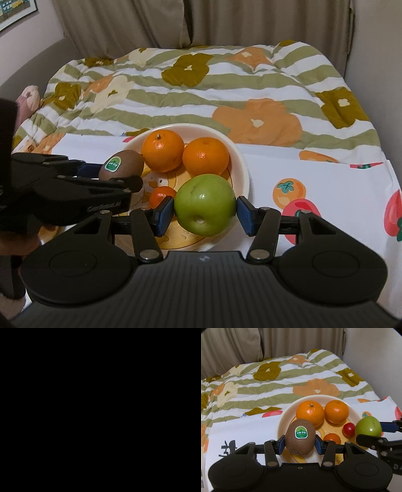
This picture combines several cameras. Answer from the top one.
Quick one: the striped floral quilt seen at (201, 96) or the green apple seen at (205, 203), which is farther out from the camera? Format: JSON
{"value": "striped floral quilt"}
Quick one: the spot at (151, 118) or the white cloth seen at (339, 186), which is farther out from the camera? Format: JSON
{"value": "spot at (151, 118)"}
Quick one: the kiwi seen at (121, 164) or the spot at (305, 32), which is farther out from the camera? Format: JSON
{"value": "spot at (305, 32)"}
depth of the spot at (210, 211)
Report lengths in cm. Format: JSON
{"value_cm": 11.9}
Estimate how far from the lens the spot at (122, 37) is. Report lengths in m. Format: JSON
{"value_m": 1.119}
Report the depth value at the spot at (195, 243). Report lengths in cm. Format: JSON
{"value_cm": 19.1}
